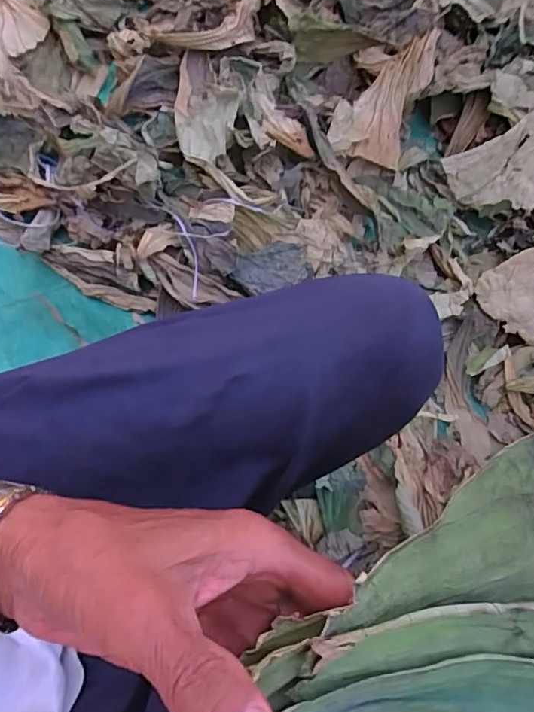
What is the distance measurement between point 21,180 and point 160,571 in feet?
2.493

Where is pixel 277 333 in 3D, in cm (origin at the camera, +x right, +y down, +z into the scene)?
(0.6, -1.2, 27.6)

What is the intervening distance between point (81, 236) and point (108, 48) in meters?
0.379

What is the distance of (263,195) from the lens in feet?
2.334

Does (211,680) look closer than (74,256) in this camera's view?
Yes

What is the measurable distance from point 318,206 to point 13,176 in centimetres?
45.2

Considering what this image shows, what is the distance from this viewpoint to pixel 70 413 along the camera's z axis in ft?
0.916

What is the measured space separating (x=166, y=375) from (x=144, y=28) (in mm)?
786

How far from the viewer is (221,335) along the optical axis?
28.2cm

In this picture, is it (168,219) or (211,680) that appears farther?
(168,219)

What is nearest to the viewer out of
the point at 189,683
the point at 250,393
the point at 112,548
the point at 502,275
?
the point at 189,683

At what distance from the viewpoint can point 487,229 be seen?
75.0 cm

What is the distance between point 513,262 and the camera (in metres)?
0.690

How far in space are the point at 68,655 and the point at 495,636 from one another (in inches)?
8.83

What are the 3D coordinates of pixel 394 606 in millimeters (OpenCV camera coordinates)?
(43, 83, 173)

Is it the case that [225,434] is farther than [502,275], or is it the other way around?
[502,275]

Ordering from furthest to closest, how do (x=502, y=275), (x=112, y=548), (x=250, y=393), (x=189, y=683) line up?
(x=502, y=275)
(x=250, y=393)
(x=112, y=548)
(x=189, y=683)

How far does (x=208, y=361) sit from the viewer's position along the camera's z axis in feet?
0.902

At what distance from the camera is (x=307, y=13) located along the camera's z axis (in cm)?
77.9

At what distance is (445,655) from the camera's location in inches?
6.92

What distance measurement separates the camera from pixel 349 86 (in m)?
0.823

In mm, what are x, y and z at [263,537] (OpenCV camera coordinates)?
(-1, 64, 187)

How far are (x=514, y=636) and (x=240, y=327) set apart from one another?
0.184 metres
